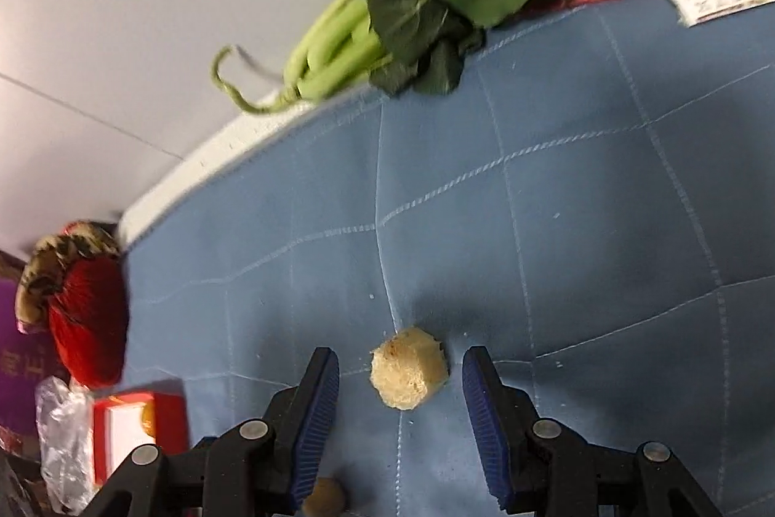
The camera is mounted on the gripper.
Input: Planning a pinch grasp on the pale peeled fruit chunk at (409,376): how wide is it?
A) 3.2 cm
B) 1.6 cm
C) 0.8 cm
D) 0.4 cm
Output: A
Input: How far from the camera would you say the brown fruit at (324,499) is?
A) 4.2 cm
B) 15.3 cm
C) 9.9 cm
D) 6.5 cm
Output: B
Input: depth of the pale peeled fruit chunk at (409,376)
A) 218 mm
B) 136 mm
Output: B
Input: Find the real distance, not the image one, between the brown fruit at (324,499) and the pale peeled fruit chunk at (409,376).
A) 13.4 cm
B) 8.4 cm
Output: B
